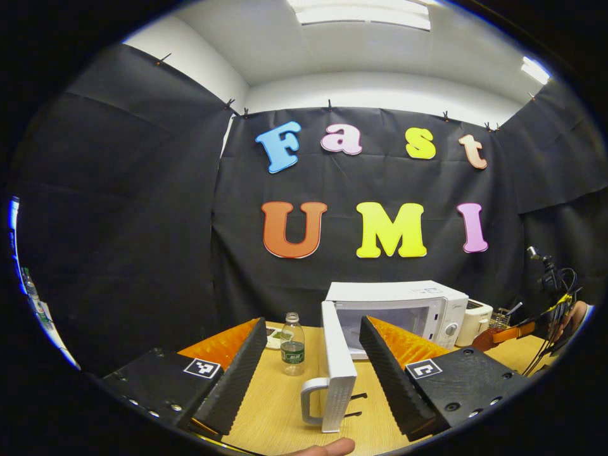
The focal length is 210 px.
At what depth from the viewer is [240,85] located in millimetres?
1307

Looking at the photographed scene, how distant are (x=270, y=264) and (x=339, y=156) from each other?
2.226 feet

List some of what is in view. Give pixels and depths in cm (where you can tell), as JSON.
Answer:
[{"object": "plastic water bottle", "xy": [292, 345]}, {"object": "white toaster", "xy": [474, 322], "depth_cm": 36.7}, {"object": "white microwave", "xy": [416, 303], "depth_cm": 40.1}]

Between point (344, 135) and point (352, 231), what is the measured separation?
0.586 meters

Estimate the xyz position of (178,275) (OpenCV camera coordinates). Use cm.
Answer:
(-51.6, 21.8, 69.5)

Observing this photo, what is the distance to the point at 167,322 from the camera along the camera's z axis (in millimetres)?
601

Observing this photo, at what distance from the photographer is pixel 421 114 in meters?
0.934

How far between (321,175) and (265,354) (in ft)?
2.866

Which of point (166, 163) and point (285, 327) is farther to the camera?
point (166, 163)

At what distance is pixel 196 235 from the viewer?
792mm

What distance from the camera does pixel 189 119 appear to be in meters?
0.731

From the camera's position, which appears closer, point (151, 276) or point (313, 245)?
point (151, 276)

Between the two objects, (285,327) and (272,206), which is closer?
(285,327)

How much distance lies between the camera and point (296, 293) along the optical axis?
840 millimetres

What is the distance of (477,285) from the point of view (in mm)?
681

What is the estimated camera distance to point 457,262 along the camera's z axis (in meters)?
0.729

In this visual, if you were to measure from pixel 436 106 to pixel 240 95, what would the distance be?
157.6 cm

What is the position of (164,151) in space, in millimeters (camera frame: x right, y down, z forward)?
(-593, -362, 648)
